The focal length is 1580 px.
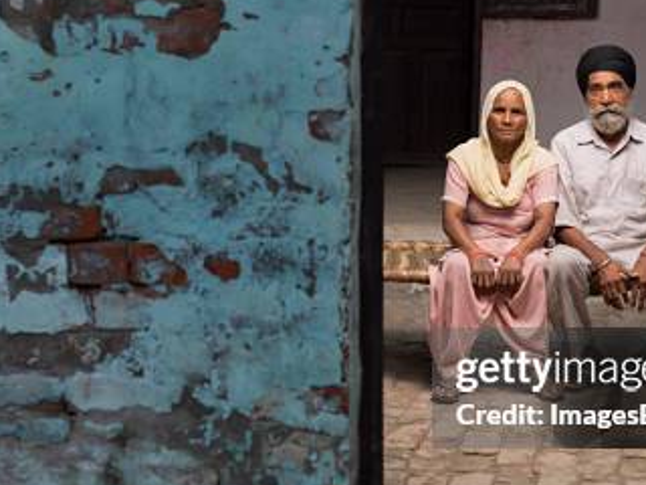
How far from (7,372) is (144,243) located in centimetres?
44

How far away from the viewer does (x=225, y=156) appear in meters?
3.48

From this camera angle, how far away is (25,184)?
11.6ft

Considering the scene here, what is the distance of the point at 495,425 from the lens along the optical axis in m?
5.85

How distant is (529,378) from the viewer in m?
6.16

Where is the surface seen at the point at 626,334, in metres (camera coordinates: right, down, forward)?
(1.30, 0.39, 6.75)

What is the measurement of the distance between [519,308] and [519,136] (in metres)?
0.66

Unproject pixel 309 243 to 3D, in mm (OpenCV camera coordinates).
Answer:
(-29, 2, 3471)

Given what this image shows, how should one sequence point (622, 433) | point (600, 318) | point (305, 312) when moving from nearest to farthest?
point (305, 312) → point (622, 433) → point (600, 318)

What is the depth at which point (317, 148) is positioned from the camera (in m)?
3.44

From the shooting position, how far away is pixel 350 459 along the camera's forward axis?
3515 millimetres

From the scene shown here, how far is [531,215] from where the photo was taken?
6.03 metres

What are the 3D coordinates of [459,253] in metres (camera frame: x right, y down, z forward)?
(0.52, 0.04, 6.02)

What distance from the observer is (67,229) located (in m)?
3.54

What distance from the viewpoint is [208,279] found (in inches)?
138

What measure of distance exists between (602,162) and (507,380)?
36.4 inches

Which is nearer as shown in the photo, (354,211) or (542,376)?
(354,211)

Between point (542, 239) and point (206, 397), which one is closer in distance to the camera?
point (206, 397)

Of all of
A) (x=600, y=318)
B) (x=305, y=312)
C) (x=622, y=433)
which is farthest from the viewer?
(x=600, y=318)

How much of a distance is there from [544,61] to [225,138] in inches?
305

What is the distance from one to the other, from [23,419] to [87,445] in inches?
6.3

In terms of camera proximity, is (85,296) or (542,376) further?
(542,376)

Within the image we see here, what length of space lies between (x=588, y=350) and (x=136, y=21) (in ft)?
10.4
